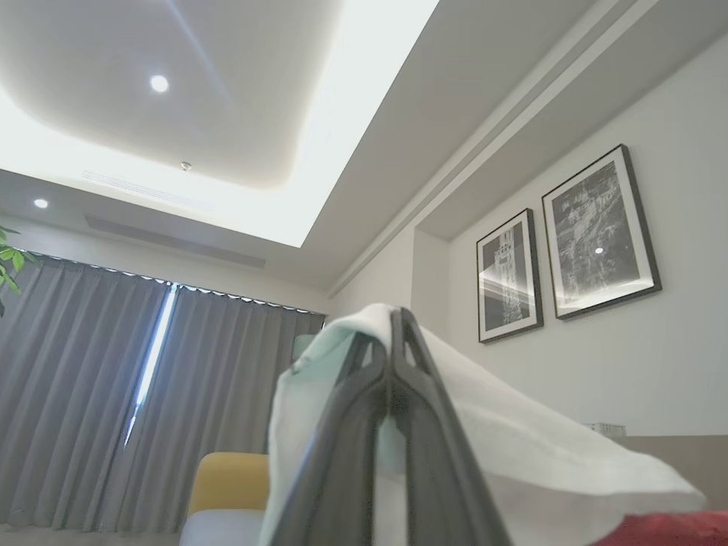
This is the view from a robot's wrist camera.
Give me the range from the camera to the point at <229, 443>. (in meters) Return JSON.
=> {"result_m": 3.221}
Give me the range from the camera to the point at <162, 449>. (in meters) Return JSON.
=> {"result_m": 3.051}
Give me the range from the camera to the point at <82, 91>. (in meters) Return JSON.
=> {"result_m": 2.230}
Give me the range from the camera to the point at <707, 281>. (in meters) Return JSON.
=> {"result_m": 1.012}
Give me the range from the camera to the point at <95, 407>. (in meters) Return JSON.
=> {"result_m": 2.992}
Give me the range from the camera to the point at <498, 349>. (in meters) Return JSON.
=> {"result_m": 1.781}
